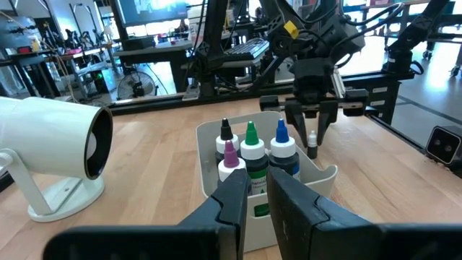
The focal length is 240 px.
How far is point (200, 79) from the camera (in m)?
0.712
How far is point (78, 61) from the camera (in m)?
3.726
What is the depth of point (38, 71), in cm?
342.6
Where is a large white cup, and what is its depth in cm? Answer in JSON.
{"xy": [50, 137], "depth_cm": 28.7}
